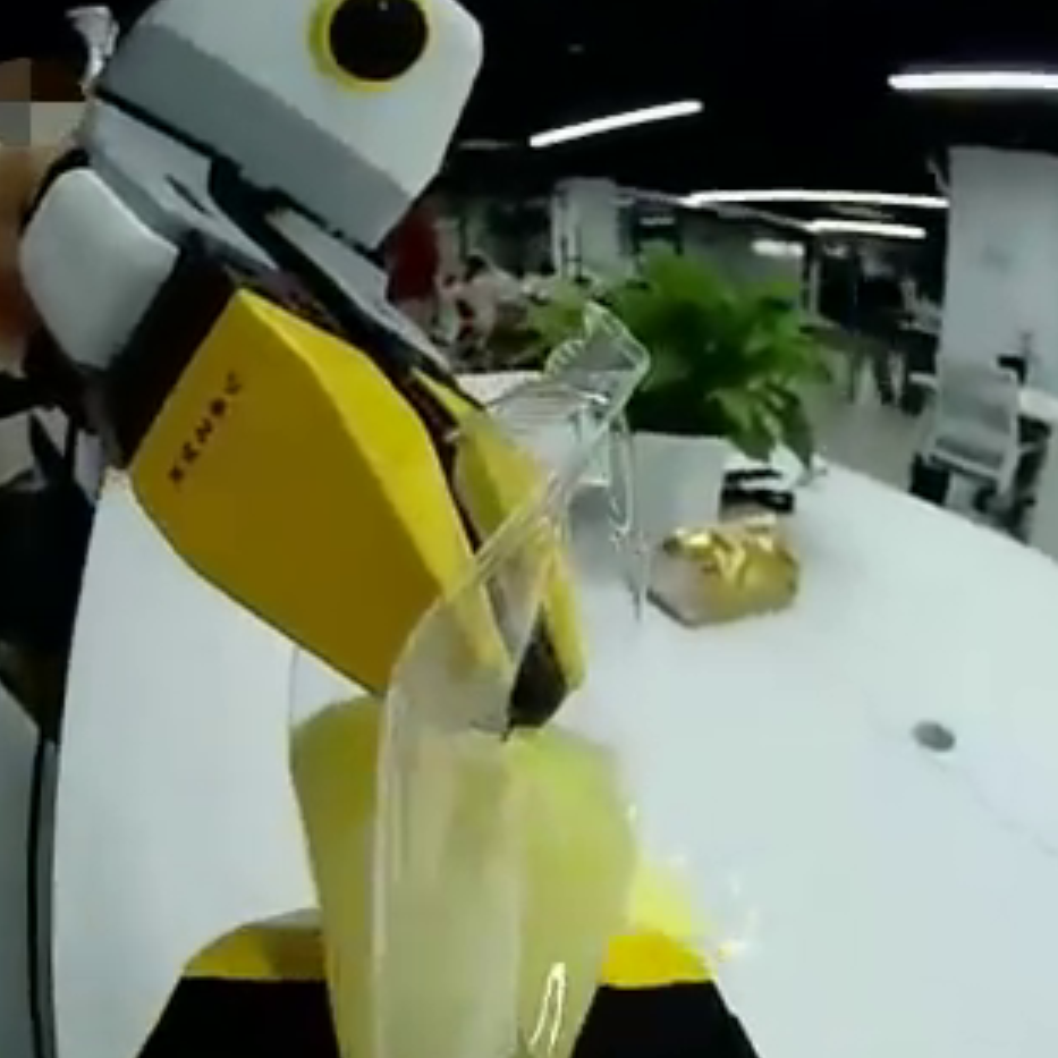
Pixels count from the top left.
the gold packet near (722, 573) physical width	8.7 centimeters
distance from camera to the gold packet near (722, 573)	60.9 centimeters
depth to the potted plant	68.3 centimeters
